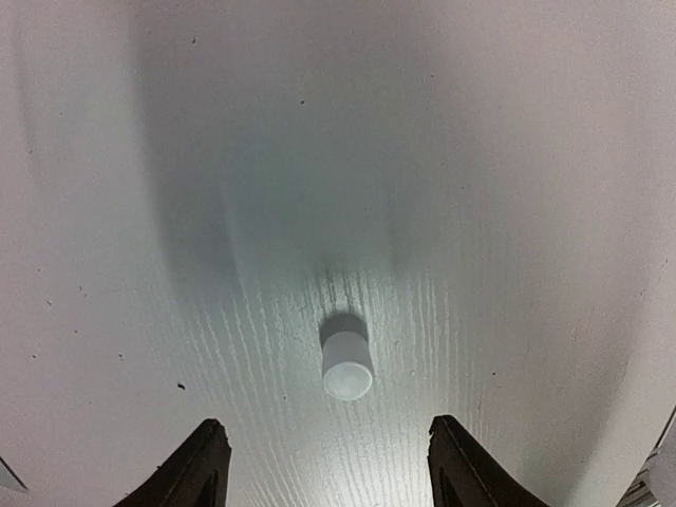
Query: What's the distance from my viewpoint to the spot at (x=404, y=387)? [centimetres] Just the number.
Result: 15.5
Query: What's the distance from my viewpoint to the spot at (x=363, y=74)? [centimetres] Just the number.
Result: 11.1
Query: What's the distance from my viewpoint to the small white cap located at (x=346, y=364)? [centimetres] Just the number.
Result: 12.9
Query: What's the distance from my viewpoint to the spot at (x=127, y=14)? [centimetres] Just the number.
Result: 9.9
Query: What's the distance from my viewpoint to the spot at (x=243, y=294)? [centimetres] Just the number.
Result: 13.7
Query: What's the distance from my viewpoint to the spot at (x=135, y=325)? [centimetres] Just the number.
Result: 14.2
